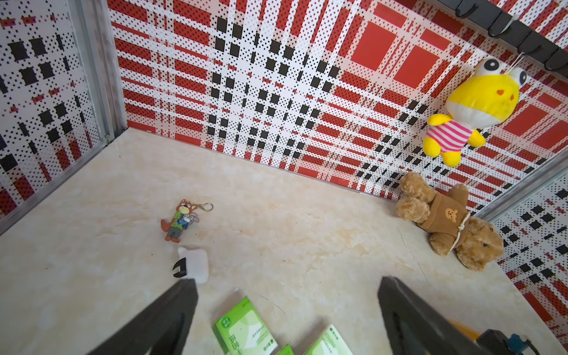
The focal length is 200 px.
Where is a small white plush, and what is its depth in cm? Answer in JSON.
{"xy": [192, 263], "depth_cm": 30.1}
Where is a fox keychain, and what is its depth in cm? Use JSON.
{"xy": [184, 218], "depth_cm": 35.6}
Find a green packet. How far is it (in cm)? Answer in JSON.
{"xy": [243, 335], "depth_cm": 25.8}
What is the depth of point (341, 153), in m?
0.612
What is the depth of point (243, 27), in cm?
40.3
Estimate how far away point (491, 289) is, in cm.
53.9
